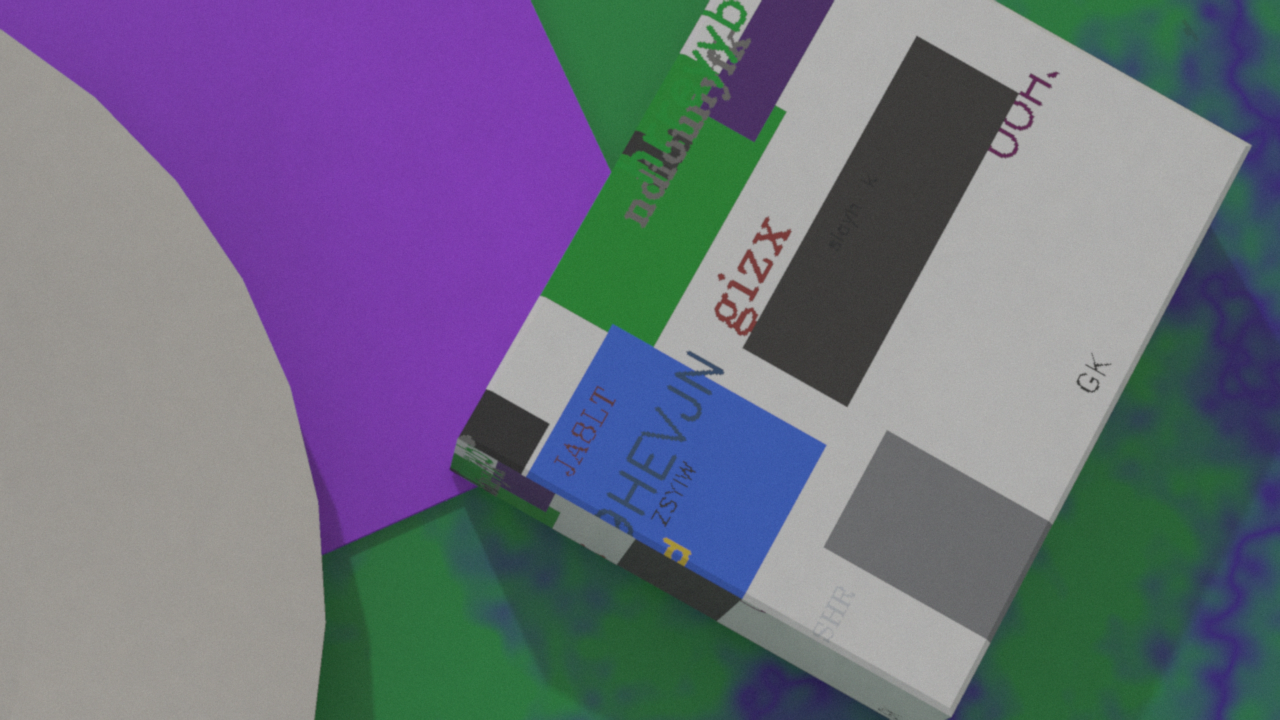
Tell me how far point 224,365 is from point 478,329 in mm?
39

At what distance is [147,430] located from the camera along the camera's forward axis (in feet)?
1.404

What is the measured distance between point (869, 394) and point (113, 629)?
107 millimetres

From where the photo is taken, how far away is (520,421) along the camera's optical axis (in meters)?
0.416

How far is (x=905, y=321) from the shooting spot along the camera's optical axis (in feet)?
1.390

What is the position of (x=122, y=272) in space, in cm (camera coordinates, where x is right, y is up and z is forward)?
(-7.1, 1.2, 43.0)

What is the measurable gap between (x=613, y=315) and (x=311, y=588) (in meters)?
0.055

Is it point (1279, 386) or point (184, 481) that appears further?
point (1279, 386)

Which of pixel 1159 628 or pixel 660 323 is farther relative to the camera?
pixel 1159 628

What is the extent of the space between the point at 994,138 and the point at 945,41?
15 millimetres

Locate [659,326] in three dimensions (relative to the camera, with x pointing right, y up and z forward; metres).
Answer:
(0.003, 0.004, 0.420)

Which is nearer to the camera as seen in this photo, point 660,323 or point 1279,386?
point 660,323

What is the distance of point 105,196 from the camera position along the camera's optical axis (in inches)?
16.98

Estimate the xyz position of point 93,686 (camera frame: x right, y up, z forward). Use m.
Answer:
(-0.073, -0.044, 0.424)

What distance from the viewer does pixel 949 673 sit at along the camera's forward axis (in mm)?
415

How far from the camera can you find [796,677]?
0.444m

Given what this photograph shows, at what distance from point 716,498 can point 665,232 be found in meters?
0.037

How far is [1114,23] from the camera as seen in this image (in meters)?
0.467

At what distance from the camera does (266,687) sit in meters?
0.421

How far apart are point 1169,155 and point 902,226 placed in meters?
0.039

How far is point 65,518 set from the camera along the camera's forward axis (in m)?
0.429
